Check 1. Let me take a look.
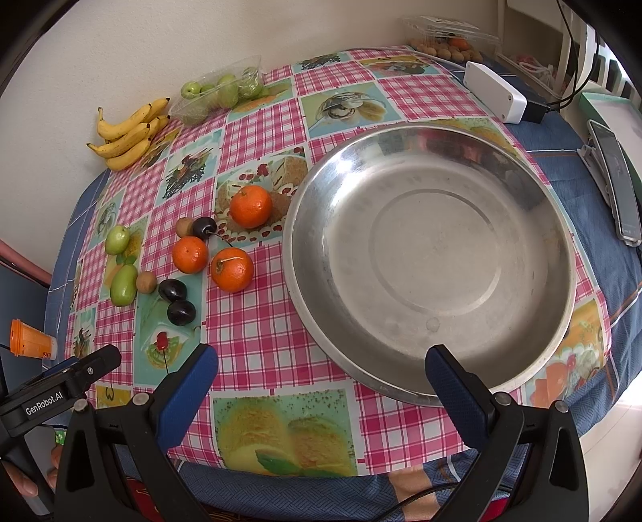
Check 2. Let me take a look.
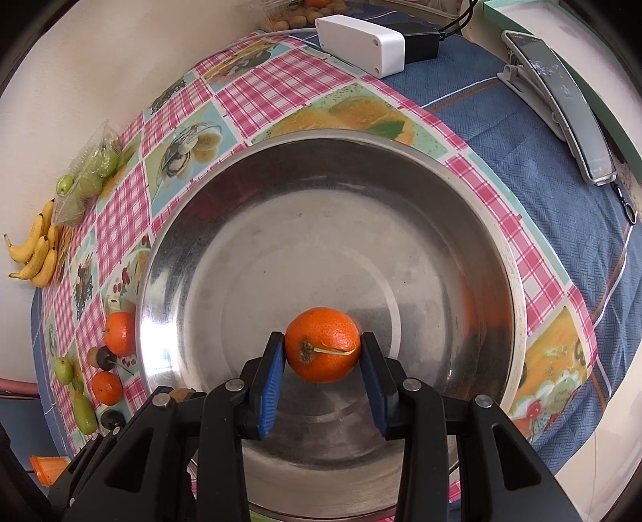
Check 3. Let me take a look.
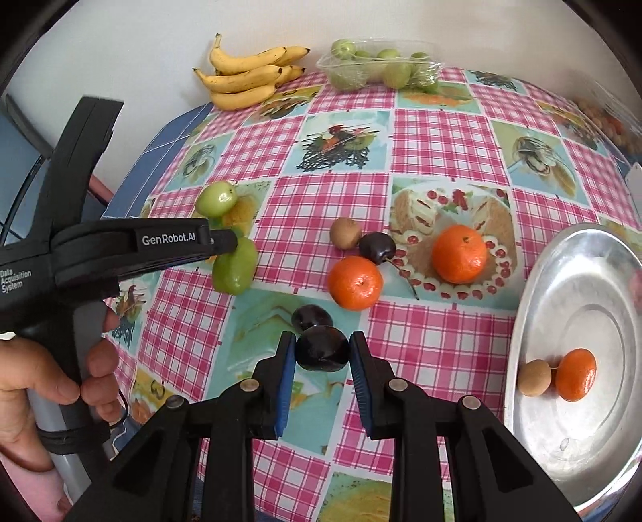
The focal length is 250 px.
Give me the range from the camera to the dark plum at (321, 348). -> 0.110 m from the camera.
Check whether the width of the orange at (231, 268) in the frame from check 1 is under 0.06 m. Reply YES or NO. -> YES
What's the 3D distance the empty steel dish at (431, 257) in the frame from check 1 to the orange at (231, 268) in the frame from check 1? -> That's roughly 0.154 m.
